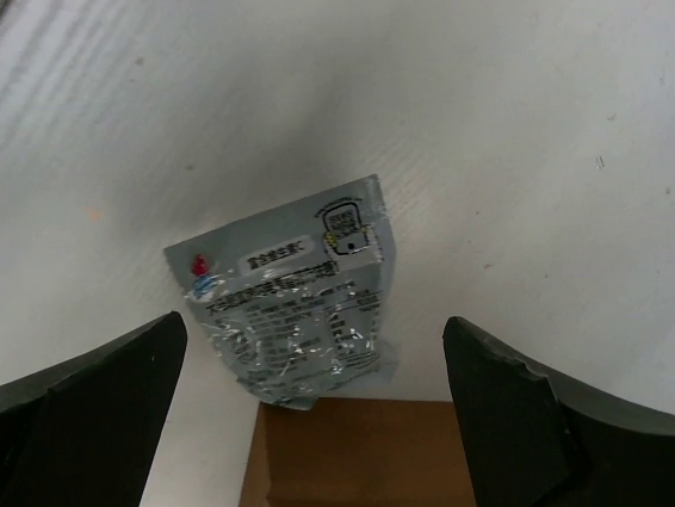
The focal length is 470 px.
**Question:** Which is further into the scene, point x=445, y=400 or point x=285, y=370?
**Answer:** point x=445, y=400

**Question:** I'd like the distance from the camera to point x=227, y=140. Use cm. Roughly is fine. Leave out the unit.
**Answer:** 17

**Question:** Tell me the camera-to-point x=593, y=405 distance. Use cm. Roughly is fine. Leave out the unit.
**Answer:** 8

